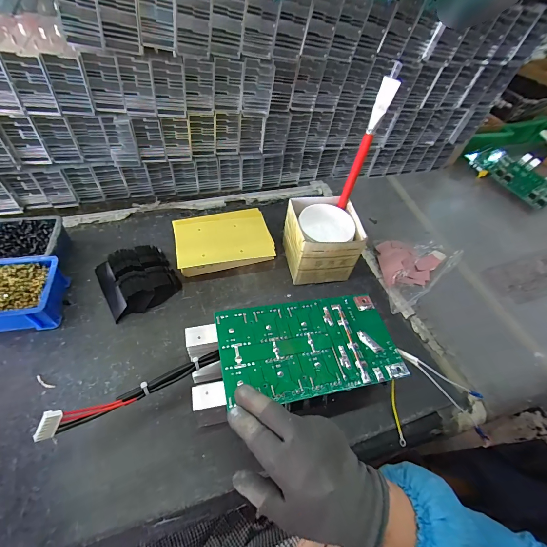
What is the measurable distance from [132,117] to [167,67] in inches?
4.15

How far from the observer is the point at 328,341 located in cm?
37.6

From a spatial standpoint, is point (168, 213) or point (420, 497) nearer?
point (420, 497)

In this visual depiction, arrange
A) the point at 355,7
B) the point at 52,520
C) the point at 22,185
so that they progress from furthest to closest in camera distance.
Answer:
the point at 22,185 > the point at 355,7 > the point at 52,520

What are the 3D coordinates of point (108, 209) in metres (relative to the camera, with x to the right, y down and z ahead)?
(-0.346, -0.134, 0.612)

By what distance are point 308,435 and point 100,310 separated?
0.370 metres

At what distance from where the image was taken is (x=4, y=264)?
43.2cm

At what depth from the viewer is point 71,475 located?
33.3cm

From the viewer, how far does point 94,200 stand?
613mm

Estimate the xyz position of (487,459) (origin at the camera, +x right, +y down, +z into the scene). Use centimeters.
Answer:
(51.5, 44.7, 70.1)

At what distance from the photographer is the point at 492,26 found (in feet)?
1.871

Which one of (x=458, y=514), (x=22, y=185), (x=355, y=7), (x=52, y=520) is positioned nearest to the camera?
(x=458, y=514)

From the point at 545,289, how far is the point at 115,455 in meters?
0.896

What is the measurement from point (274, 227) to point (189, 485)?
466 millimetres

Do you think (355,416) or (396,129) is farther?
(396,129)

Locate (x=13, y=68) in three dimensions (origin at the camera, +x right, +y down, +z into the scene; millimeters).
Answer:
(-376, -296, 422)

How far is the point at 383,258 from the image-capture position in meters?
0.589

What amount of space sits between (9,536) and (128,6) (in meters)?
0.645

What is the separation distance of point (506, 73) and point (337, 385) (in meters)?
0.884

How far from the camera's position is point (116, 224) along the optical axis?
1.916 feet

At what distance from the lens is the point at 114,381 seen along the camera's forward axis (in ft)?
1.305

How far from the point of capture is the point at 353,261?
0.503m

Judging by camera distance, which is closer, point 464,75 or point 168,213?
point 168,213
